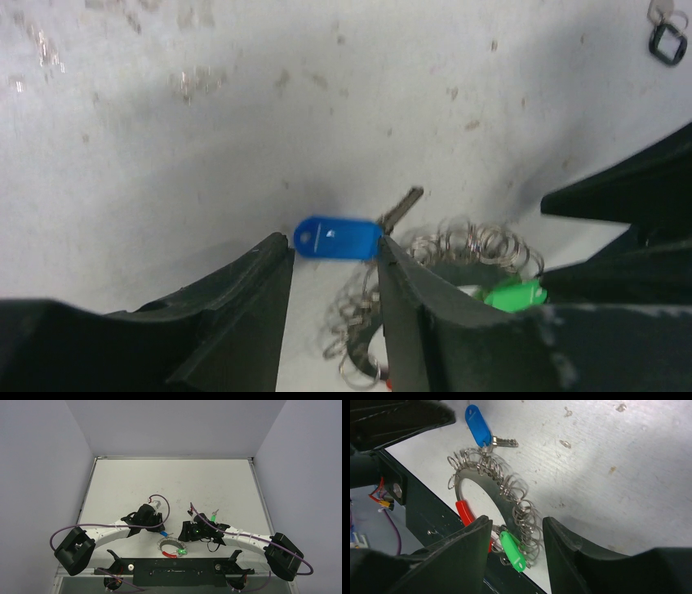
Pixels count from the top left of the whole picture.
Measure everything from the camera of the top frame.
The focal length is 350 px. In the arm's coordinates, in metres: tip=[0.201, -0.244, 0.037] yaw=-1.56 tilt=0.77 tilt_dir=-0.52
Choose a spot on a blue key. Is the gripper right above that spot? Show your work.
Blue key: at (339, 239)
Going straight down, the gripper lands at: (310, 223)
Gap right in the image ≈ 0.014 m
Gap up in the image ≈ -0.009 m
Image right, in the arm's axes = (cos(yaw), sin(yaw)) = (cos(-1.56), sin(-1.56)) = (0.011, -1.000)
Image up, in the arm's axes = (-sin(yaw), cos(yaw)) = (1.000, 0.011)
Move = gap right × image right + gap up × image up = 0.014 × (0.011, -1.000) + (-0.009) × (1.000, 0.011) = (-0.009, -0.014) m
Goal = tip + move = (0.201, -0.244) + (-0.009, -0.014) = (0.192, -0.258) m
Length of the move = √((-0.009)² + (-0.014)²) = 0.017 m
Lined up (within 0.02 m)? 0.017 < 0.02, so yes
